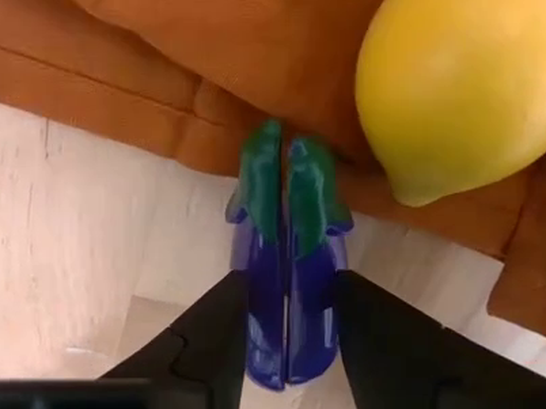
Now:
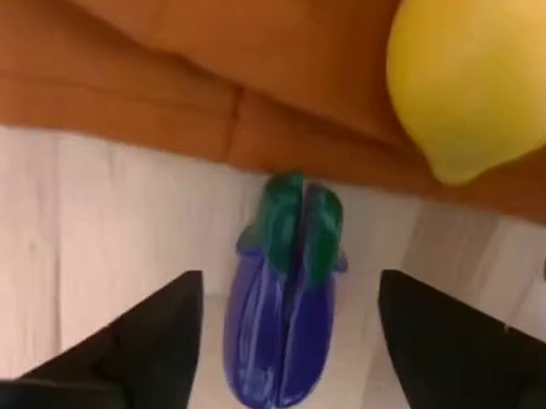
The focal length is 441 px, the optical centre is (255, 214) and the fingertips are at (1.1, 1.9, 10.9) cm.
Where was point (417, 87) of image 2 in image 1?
[390, 92]
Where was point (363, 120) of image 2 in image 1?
[325, 129]
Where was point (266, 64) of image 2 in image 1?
[227, 54]
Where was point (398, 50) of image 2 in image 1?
[372, 55]
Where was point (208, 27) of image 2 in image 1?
[165, 4]
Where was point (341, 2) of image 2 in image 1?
out of view
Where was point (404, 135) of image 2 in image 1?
[367, 148]
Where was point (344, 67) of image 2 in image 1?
[311, 69]
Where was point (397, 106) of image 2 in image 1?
[363, 115]
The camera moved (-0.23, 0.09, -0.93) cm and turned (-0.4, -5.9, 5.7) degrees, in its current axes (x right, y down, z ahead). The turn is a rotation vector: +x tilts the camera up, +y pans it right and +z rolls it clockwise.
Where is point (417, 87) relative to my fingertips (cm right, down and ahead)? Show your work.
Same point in image 1: (390, 92)
Lens distortion: small, but there's too little parallax to triangulate reliably
Depth by eye ≈ 9.7 cm
Right of the camera = (x - centre x) × depth / focal length = (417 - 255) × 9.7 / 441 = 3.6 cm
Down from the camera = (y - centre y) × depth / focal length = (87 - 214) × 9.7 / 441 = -2.8 cm
From the fingertips = (right, down, depth) - fingertips = (3.6, -2.8, 9.7) - (1.1, 1.9, 10.9) = (2.5, -4.7, -1.2) cm
Between the fingers? no
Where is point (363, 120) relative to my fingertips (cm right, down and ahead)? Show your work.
Same point in image 1: (325, 129)
Lens distortion: small
With the camera's turn undone = (325, 129) rotated by (0.4, 5.9, -5.7) degrees = (363, 115)
Parallax in y = 115 - 120 = -5 px, too small to triangulate
Depth by eye ≈ 11.5 cm
Right of the camera = (x - centre x) × depth / focal length = (363 - 255) × 11.5 / 441 = 2.8 cm
Down from the camera = (y - centre y) × depth / focal length = (120 - 214) × 11.5 / 441 = -2.5 cm
From the fingertips = (right, down, depth) - fingertips = (2.8, -2.5, 11.5) - (1.1, 1.9, 10.9) = (1.7, -4.4, 0.6) cm
Between the fingers? no
